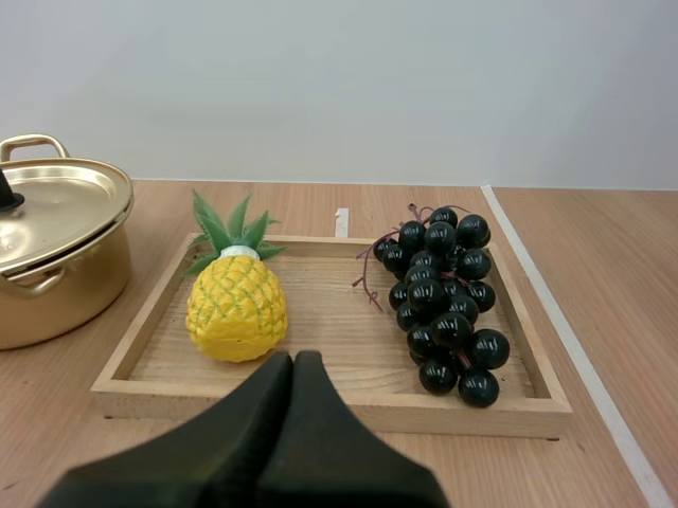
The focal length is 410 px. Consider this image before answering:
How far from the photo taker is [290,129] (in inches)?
17.52

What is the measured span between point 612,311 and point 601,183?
22.3 centimetres

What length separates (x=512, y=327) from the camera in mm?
279

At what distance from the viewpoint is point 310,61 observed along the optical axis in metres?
0.403

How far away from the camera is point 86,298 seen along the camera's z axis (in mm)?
280

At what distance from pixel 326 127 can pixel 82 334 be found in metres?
0.300

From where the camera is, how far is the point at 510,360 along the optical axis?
26.1cm

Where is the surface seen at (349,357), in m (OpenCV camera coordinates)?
(0.003, 0.064, 0.263)

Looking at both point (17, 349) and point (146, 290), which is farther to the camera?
point (146, 290)

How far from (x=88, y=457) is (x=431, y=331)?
0.643ft

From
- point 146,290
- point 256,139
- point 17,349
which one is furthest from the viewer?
point 256,139

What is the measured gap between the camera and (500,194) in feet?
1.510

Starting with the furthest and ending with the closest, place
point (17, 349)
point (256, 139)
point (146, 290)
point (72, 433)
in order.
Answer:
point (256, 139) → point (146, 290) → point (17, 349) → point (72, 433)

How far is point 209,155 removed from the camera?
46.5cm

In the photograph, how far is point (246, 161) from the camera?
0.468m

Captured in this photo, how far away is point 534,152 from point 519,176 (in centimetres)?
3.0

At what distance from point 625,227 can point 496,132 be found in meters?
0.160

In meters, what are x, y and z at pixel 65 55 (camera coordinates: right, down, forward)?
(-0.279, -0.203, 0.406)

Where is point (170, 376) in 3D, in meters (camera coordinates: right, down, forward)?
(-0.106, 0.072, 0.249)

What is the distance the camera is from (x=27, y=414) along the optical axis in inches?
9.35

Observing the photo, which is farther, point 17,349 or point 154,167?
point 154,167

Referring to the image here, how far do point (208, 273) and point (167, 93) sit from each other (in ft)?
0.903

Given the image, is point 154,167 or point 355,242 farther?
point 154,167
